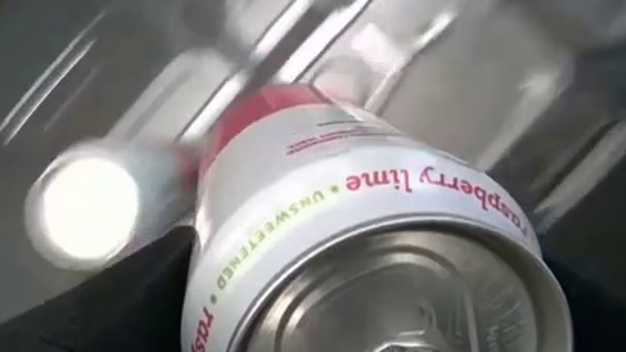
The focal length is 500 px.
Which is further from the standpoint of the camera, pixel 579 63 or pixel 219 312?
pixel 579 63

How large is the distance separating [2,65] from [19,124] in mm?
45

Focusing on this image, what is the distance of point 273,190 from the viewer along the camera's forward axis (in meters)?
0.080

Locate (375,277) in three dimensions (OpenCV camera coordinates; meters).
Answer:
(0.009, 0.015, 0.075)

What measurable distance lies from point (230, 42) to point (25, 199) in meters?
0.196

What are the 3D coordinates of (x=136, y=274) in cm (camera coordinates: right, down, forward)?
(-2.9, 1.6, 8.2)

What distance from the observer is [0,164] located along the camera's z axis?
1.218 ft

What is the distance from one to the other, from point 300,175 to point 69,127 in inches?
13.38

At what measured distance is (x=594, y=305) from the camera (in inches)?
3.11

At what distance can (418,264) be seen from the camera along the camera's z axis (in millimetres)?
75

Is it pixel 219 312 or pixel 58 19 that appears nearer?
pixel 219 312

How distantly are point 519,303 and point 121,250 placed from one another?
0.715ft

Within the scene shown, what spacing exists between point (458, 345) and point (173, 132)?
318 millimetres

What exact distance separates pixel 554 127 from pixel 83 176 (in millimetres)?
314

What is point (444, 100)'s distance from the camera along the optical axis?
0.358 metres

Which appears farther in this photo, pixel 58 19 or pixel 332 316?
pixel 58 19

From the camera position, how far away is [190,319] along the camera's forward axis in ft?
0.257

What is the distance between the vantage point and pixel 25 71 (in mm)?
364

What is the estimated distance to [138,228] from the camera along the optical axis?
0.253 metres

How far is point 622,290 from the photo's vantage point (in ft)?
0.242

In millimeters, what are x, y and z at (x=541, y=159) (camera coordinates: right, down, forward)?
(167, -12, 361)
